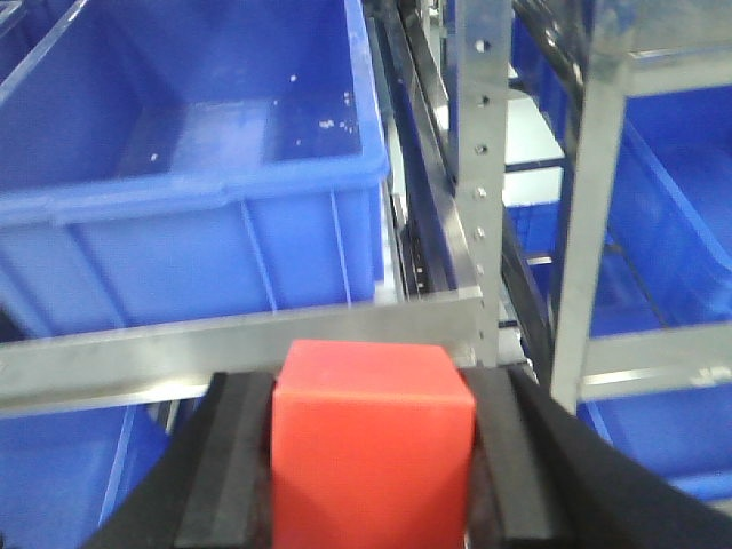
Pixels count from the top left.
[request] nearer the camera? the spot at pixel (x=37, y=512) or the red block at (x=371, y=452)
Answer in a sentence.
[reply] Looking at the spot at pixel (x=37, y=512) and the red block at (x=371, y=452), the camera sits closer to the red block at (x=371, y=452).
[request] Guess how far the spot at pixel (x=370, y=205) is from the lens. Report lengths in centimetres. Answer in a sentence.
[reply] Along the camera's viewing axis, the spot at pixel (x=370, y=205) is 45.1 centimetres out.
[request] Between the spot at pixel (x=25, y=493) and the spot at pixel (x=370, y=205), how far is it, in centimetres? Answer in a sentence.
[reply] A string stretched from the spot at pixel (x=370, y=205) to the spot at pixel (x=25, y=493) would measure 81.7 centimetres.
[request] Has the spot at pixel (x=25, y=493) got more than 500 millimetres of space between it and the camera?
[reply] Yes.
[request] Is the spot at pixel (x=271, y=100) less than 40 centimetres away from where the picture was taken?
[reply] No.
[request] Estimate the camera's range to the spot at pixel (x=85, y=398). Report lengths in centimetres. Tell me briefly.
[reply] The depth of the spot at pixel (x=85, y=398) is 57.0 centimetres.
